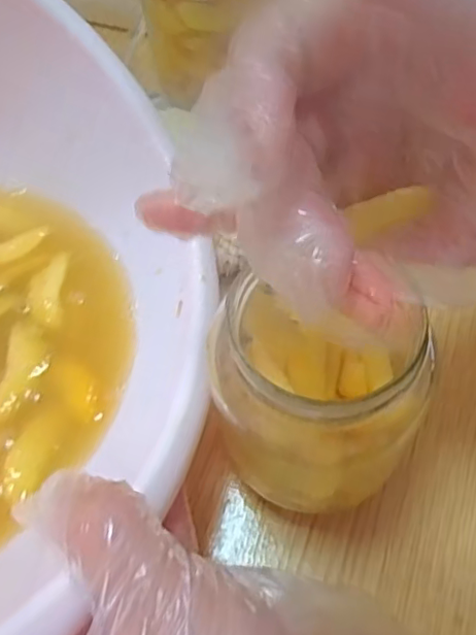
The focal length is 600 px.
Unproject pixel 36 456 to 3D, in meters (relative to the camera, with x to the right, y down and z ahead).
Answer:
(-0.082, 0.056, 0.261)

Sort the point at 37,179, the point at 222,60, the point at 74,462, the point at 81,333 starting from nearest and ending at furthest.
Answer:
the point at 74,462
the point at 81,333
the point at 37,179
the point at 222,60

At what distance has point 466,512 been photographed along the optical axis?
278 millimetres

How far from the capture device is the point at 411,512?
280 mm

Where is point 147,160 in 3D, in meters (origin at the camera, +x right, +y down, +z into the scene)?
(-0.043, -0.076, 0.283)

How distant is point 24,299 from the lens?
30.0 cm

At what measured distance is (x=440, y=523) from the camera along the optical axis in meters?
0.28

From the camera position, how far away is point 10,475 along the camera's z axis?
10.15 inches

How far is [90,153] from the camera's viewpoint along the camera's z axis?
0.30m

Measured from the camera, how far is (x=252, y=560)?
0.883 ft

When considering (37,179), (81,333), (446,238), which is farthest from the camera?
(37,179)

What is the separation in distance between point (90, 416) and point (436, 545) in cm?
16.1

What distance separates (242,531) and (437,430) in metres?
0.10

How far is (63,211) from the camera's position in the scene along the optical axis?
31.9cm

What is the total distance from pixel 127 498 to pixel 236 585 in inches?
1.58

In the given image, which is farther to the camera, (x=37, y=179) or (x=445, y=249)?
(x=37, y=179)

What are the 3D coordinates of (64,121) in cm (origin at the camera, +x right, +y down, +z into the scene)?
(-8.8, -10.0, 30.2)

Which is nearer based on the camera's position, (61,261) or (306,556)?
(306,556)

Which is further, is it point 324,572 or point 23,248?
point 23,248

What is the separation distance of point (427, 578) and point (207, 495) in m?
0.10

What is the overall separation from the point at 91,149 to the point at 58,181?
1.08 inches

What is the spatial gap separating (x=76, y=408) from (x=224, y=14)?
0.23 m

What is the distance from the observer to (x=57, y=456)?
0.26 meters
